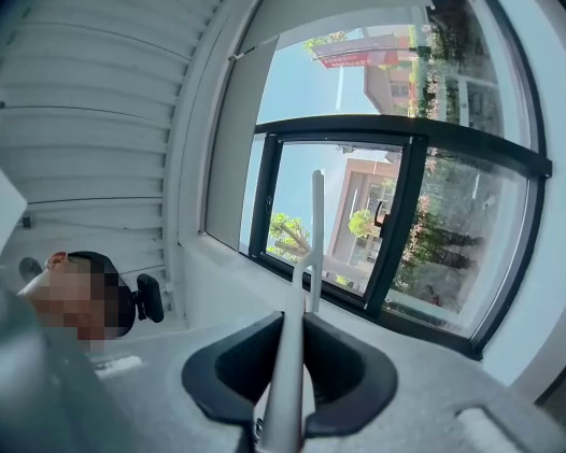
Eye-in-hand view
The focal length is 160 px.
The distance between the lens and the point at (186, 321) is 62.8 in.
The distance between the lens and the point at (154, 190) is 50.5 in.
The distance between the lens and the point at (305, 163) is 35.7 in.
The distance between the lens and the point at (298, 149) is 36.6 in.
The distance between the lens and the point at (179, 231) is 54.3 in.
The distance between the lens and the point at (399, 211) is 23.2 in.
